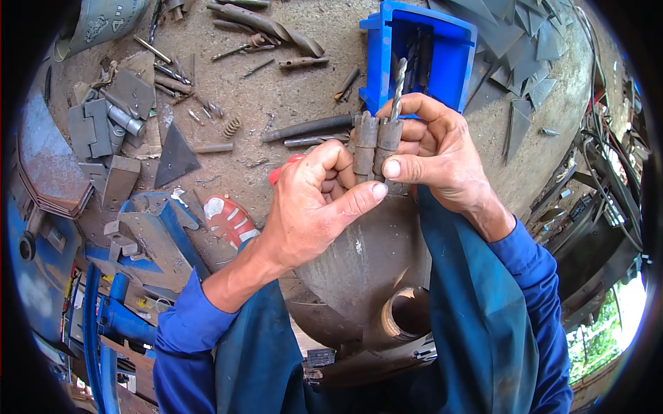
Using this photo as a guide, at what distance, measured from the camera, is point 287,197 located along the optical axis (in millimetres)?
163

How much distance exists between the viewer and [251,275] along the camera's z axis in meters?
0.19

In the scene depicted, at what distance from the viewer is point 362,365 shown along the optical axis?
38.8 cm

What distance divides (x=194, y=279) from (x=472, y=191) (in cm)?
31.9

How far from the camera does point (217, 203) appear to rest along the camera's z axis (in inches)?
15.20

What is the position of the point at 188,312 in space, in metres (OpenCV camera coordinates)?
(-0.172, 0.124, 0.185)

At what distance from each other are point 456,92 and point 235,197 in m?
0.45

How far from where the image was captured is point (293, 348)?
250mm

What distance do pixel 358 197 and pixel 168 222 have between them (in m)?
0.43

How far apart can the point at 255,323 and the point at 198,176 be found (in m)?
0.30

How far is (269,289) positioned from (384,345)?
0.782ft

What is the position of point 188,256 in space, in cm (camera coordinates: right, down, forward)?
(-39.0, 12.8, 46.4)

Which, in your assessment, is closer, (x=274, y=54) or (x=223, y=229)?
(x=274, y=54)

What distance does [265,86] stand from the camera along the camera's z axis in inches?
10.59

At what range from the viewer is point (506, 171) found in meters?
0.46

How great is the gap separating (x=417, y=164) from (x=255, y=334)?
0.30m

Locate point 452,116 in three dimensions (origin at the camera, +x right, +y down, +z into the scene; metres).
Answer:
(0.103, -0.080, 0.151)

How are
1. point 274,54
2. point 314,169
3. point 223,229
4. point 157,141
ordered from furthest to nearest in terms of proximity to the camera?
1. point 223,229
2. point 157,141
3. point 274,54
4. point 314,169

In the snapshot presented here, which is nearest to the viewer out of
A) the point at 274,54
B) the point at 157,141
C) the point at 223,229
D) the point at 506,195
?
the point at 274,54

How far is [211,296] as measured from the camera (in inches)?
7.56

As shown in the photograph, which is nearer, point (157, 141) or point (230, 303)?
point (230, 303)

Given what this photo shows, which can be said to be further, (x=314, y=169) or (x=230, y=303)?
(x=230, y=303)

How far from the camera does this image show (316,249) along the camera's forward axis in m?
0.17
